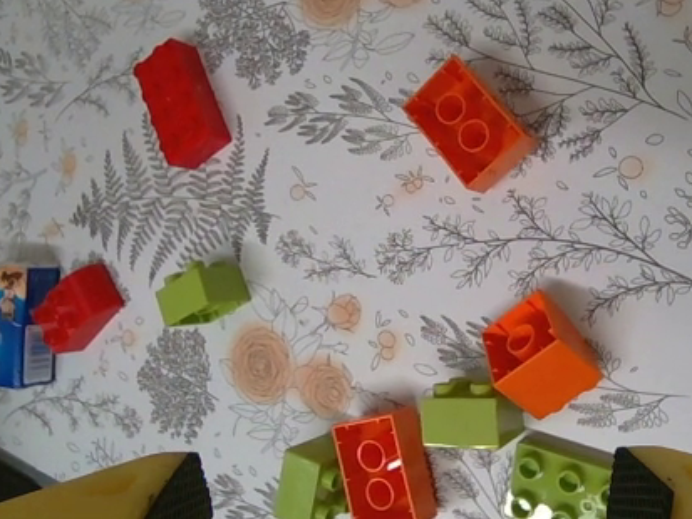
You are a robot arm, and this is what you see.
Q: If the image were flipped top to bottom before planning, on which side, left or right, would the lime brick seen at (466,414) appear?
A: right
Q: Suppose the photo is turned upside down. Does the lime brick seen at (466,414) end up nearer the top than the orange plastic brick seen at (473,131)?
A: yes
